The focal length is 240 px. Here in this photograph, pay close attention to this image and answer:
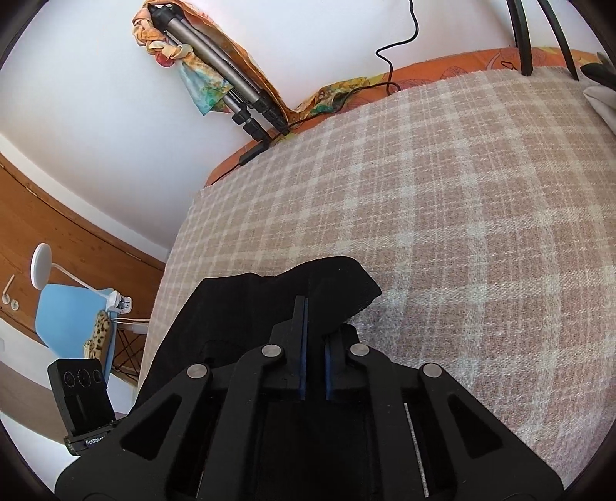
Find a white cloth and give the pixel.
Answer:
[605,104]

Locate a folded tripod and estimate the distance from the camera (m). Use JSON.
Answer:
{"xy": [242, 81], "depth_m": 0.268}

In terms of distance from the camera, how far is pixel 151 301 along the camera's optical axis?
124.9 cm

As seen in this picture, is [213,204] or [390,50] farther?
[213,204]

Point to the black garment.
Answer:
[239, 308]

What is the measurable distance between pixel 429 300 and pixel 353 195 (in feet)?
0.345

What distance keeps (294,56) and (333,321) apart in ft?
1.152

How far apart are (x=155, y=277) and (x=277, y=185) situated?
152.0 cm

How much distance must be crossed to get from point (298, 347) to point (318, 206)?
0.146m

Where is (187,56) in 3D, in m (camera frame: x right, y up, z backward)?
(-0.167, 0.256, -0.215)

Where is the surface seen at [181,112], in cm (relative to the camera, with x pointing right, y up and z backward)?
(-26.9, 27.6, -39.0)

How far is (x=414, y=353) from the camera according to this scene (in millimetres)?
109

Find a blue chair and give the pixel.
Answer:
(66,312)

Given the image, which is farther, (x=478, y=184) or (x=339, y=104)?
(x=339, y=104)

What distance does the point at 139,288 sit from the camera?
121.6 centimetres

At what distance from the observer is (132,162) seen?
0.585m

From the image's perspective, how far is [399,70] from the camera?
24.6cm

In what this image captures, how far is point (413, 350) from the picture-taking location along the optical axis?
11.0 cm

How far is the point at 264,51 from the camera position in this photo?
0.856ft

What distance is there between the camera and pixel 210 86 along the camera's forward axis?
0.258 meters

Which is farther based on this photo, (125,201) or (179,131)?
(125,201)
